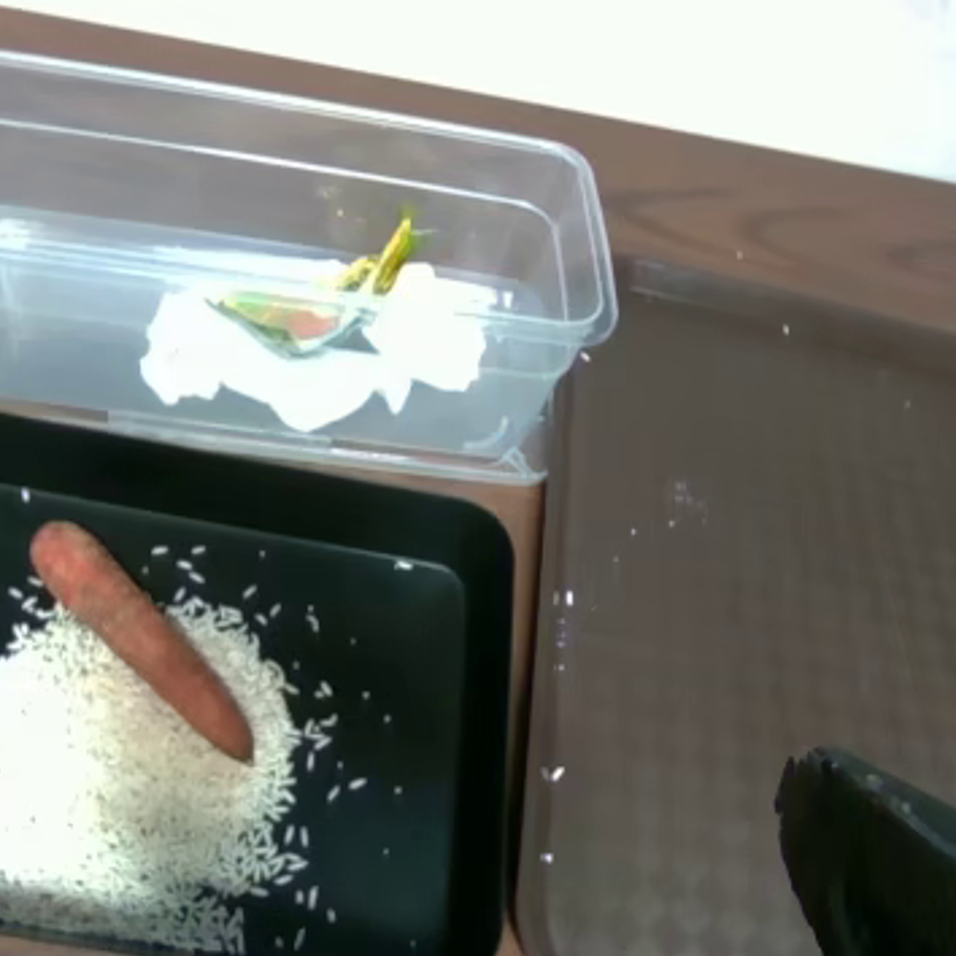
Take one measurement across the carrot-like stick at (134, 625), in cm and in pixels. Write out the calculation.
True size ≈ 11.9 cm
Endpoints: (39, 530), (253, 744)
Size in the image = √((253 − 39)² + (744 − 530)²) = 303 px
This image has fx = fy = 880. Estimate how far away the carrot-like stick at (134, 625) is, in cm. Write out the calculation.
Distance from the camera = focal length × true size / size in the image = 880 × 11.9 / 303 = 34.6 cm
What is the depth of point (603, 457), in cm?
44.6
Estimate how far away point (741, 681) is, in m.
0.385
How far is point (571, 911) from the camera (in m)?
0.321
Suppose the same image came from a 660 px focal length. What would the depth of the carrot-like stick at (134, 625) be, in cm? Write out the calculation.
Distance from the camera = focal length × true size / size in the image = 660 × 11.9 / 303 = 25.9 cm
